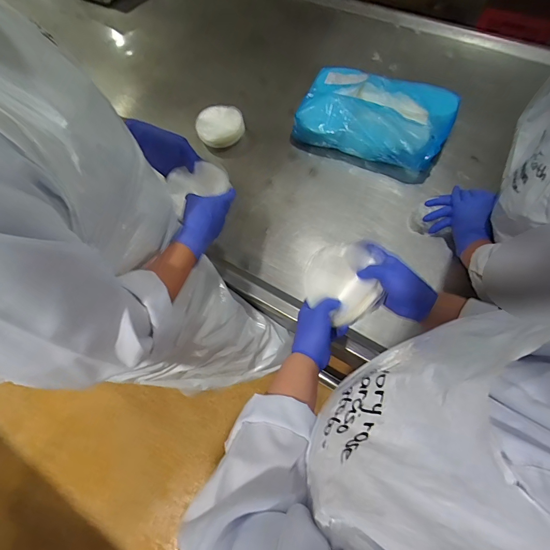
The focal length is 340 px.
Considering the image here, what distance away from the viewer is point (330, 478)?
0.22 m

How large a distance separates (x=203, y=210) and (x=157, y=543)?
1258 millimetres

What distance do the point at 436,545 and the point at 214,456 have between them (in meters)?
1.36

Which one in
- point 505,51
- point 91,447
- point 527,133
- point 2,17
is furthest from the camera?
point 91,447

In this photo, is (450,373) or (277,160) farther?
(277,160)

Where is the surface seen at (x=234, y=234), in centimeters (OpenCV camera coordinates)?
(-9.4, -9.4, 79.2)

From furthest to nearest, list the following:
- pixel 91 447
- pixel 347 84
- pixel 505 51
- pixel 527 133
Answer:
pixel 91 447 > pixel 505 51 > pixel 347 84 > pixel 527 133

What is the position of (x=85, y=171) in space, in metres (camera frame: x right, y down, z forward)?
(-0.203, -0.111, 0.366)

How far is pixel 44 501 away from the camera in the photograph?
1.29m

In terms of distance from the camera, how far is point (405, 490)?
177 mm

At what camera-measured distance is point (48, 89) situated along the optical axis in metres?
0.34

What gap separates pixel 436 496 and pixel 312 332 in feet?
1.15

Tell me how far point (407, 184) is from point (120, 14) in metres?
1.29

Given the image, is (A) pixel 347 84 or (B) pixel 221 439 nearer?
(A) pixel 347 84

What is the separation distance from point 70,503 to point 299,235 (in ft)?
4.41

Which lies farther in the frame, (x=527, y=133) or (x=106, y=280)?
(x=527, y=133)

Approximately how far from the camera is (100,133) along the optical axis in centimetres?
39.6

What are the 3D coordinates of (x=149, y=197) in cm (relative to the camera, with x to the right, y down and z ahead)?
(-18.7, -11.6, 51.0)

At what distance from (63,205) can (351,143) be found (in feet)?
2.28

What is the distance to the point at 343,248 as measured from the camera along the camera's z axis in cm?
53.3

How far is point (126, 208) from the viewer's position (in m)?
0.46

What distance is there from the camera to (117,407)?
1428mm

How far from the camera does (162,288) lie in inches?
17.91
